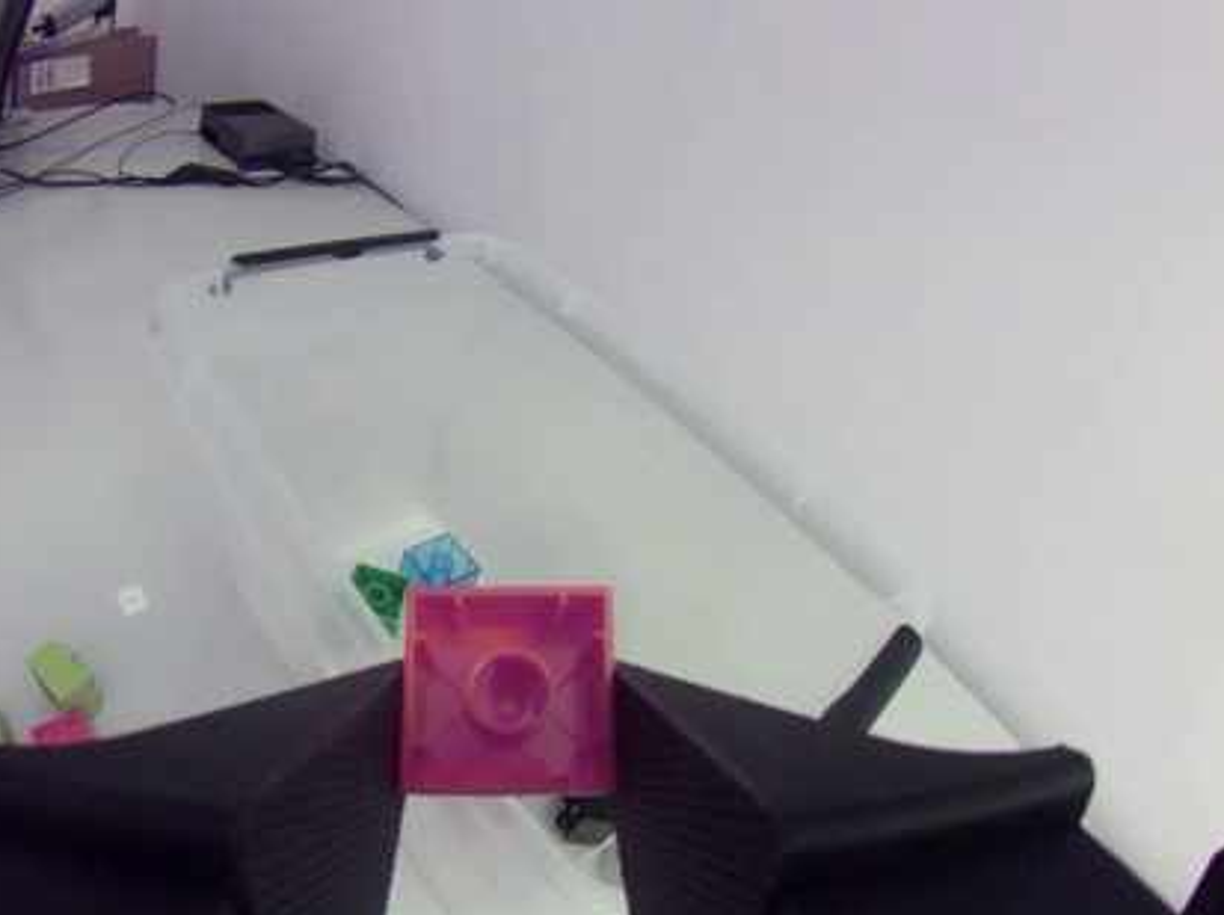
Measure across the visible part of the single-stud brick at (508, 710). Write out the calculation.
True size ~ 3.1 cm
Edge pixels: (508, 590), (508, 795)
Apparent size = 795 - 590 = 205 px
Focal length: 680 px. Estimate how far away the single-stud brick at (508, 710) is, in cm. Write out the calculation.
Depth = focal length * true size / apparent size = 680 * 3.1 / 205 = 10.3 cm
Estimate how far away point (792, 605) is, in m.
0.26
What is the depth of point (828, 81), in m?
0.40
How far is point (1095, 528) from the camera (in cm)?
34.6
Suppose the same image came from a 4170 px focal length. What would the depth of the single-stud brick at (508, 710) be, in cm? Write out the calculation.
Depth = focal length * true size / apparent size = 4170 * 3.1 / 205 = 63.1 cm
